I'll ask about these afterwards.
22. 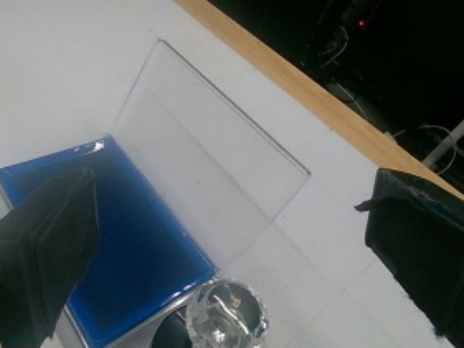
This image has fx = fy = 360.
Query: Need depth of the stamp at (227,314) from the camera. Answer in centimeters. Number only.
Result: 14.2
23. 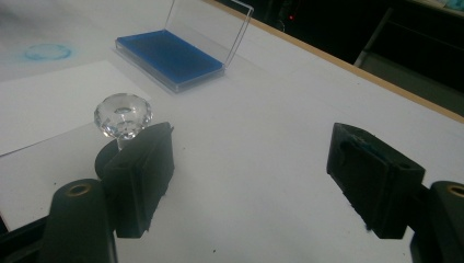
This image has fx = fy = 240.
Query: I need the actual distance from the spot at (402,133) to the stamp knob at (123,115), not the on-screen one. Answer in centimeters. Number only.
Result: 35.8
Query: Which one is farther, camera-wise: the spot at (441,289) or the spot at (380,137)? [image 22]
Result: spot at (380,137)
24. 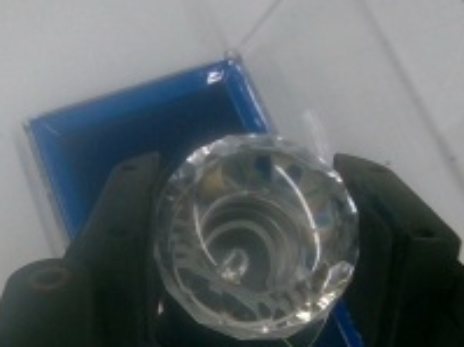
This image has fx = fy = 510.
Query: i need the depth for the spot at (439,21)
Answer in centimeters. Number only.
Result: 24.5
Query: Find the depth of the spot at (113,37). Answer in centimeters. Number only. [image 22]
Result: 39.8
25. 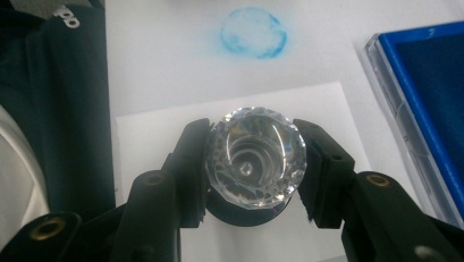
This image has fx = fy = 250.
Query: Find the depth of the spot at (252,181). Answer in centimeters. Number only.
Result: 8.4
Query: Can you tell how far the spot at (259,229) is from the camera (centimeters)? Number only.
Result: 13.9
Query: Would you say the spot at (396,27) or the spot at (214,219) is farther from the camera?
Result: spot at (396,27)
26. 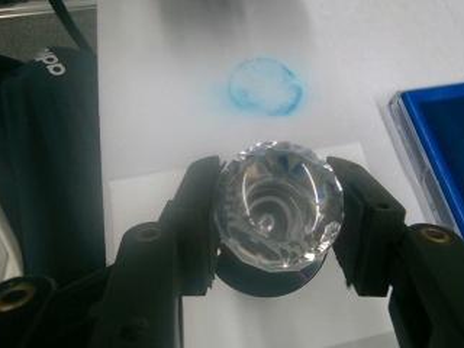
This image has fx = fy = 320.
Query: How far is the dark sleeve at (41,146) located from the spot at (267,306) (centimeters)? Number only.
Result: 17.6
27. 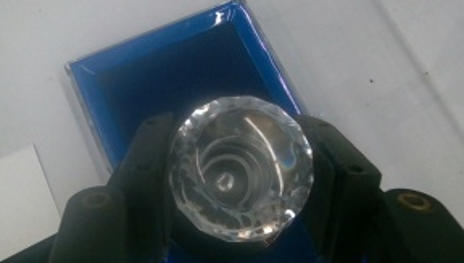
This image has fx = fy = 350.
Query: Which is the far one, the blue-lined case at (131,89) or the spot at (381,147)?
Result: spot at (381,147)
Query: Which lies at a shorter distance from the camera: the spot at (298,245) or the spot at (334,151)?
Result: spot at (334,151)
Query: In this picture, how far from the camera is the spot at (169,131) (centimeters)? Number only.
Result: 9.5
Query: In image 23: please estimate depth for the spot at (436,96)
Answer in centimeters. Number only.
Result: 140.6
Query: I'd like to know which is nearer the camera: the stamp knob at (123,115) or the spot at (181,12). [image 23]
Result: stamp knob at (123,115)
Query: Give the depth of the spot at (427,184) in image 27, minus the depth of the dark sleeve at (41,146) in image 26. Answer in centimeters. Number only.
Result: -4.2
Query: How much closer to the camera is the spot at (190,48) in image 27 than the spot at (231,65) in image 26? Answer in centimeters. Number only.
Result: 5.7
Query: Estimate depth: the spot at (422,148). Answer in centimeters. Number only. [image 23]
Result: 31.6
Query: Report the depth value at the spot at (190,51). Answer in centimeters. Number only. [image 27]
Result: 15.6
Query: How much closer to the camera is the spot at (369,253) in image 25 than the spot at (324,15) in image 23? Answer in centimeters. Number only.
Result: 164.6
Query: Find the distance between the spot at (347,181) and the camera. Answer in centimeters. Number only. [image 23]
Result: 8.6
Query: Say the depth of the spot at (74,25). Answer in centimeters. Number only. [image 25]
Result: 21.5
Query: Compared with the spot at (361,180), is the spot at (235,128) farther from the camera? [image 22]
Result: No.
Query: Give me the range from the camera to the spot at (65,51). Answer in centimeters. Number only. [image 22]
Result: 35.2
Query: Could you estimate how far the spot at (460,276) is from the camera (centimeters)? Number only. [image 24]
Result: 7.5
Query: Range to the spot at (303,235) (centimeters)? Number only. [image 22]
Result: 28.2
